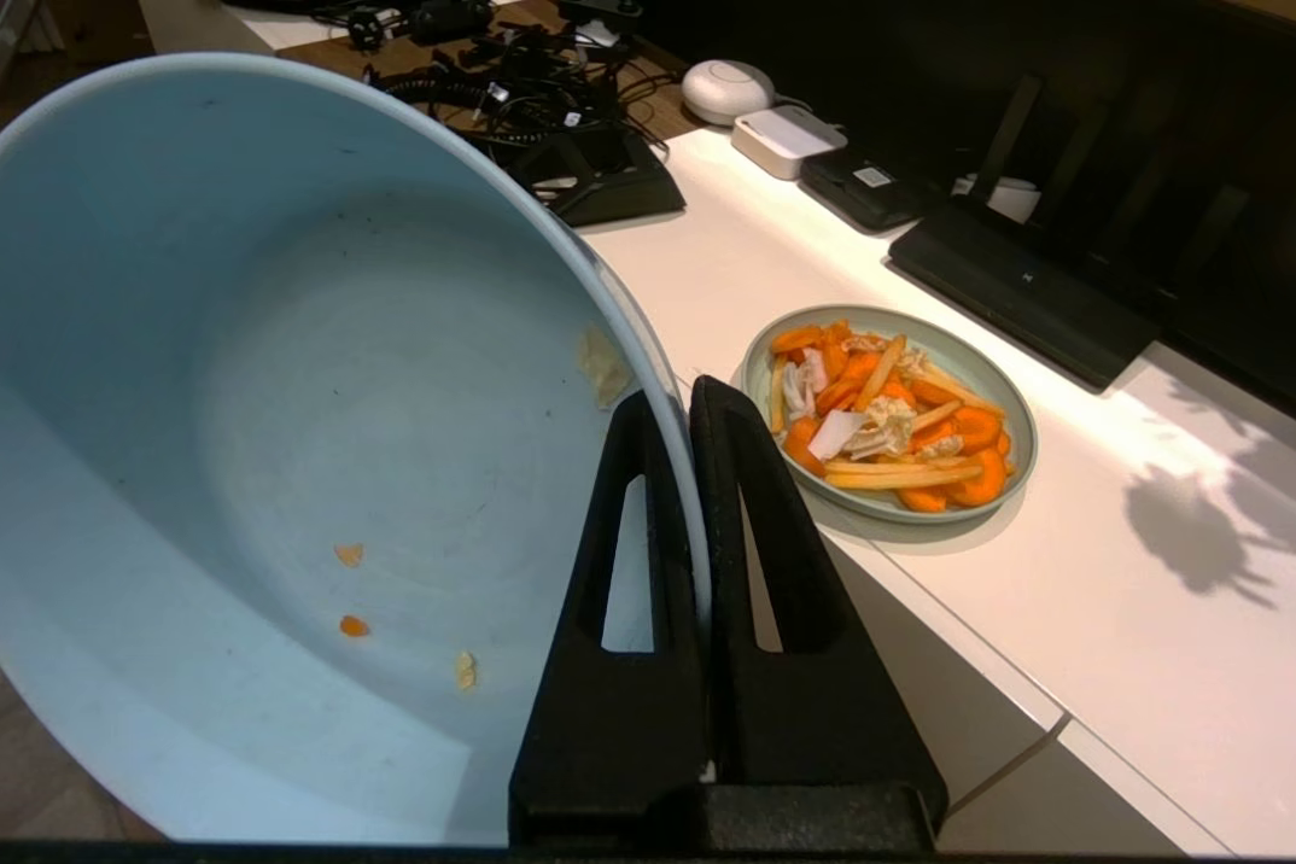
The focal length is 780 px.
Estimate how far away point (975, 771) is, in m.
0.466
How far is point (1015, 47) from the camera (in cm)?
64.3
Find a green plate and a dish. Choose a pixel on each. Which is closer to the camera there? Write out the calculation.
Green plate: pixel (952, 354), depth: about 56.9 cm
Dish: pixel (974, 478), depth: about 48.2 cm
Depths: 48.2 < 56.9
Answer: dish
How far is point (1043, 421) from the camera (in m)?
0.566
